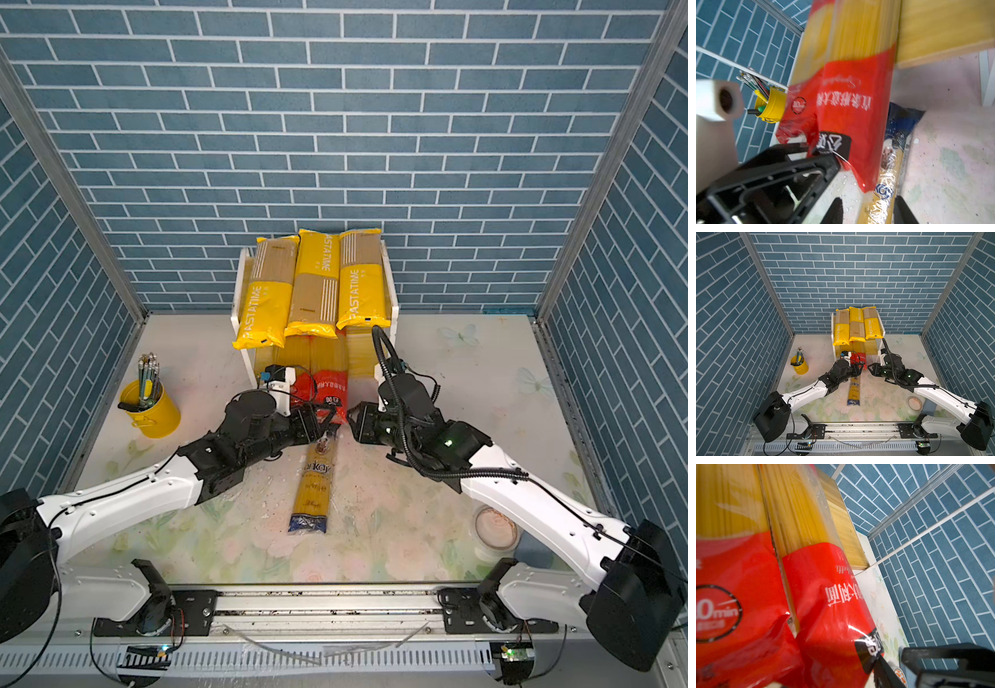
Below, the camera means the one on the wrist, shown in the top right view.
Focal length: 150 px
Figure out the three-component gripper-frame offset to the yellow-board rack at column 949, row 19. Give it in cm. Just the number. Count left and down and forward as positive. -> -8.2, -10.0, 10.7
